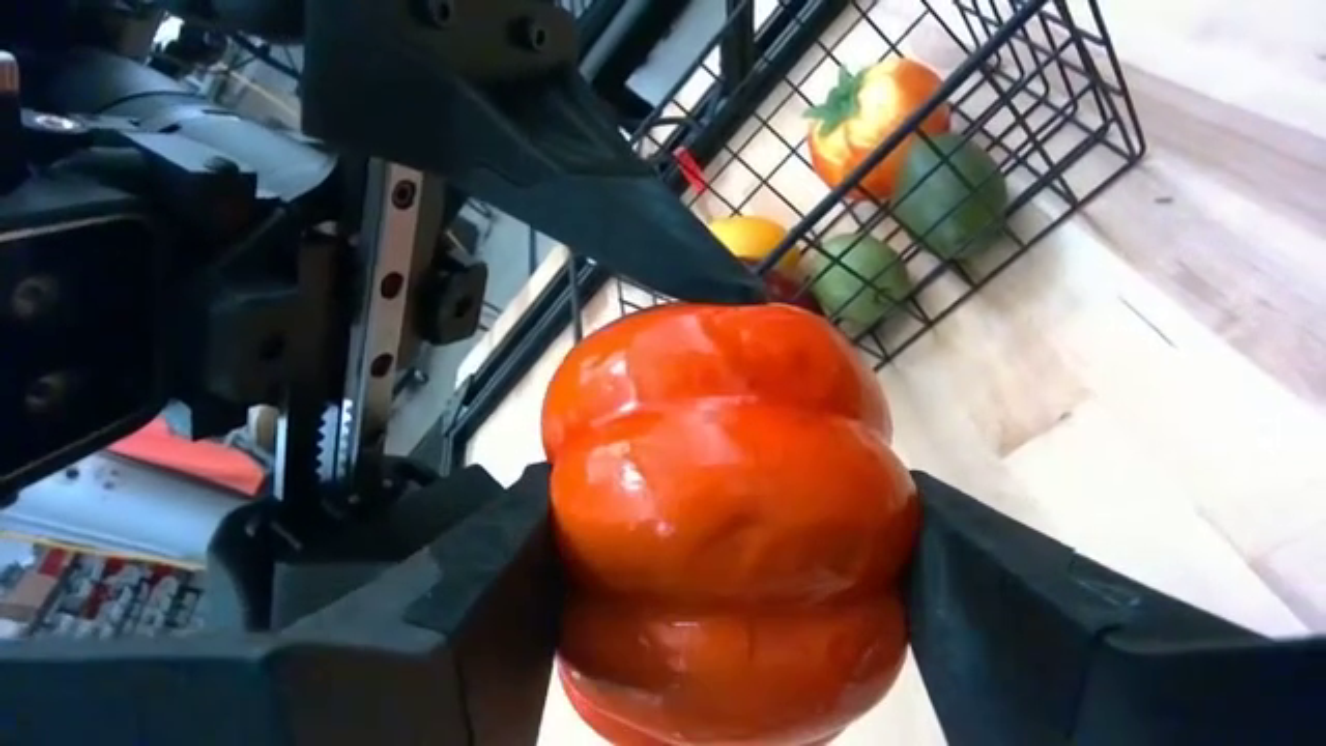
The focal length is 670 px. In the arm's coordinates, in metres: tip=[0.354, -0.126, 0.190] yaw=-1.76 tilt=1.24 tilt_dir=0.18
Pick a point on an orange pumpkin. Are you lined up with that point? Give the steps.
Orange pumpkin: at (738, 514)
Spot straight below the gripper: (730, 496)
Error right in the picture ≈ 0.016 m
Error up in the picture ≈ -0.017 m
Picture right, in the arm's axes = (cos(yaw), sin(yaw)) = (cos(-1.76), sin(-1.76)) = (-0.188, -0.982)
Picture up, in the arm's axes = (-sin(yaw), cos(yaw)) = (0.982, -0.188)
Move = error right · picture right + error up · picture up = 0.016 · (-0.188, -0.982) + (-0.017) · (0.982, -0.188) = (-0.020, -0.013) m
Target = tip + move = (0.354, -0.126) + (-0.020, -0.013) = (0.334, -0.139) m
Length of the move = √((-0.020)² + (-0.013)²) = 0.024 m
Lined up (within 0.02 m)? 0.024 ≥ 0.02, so no
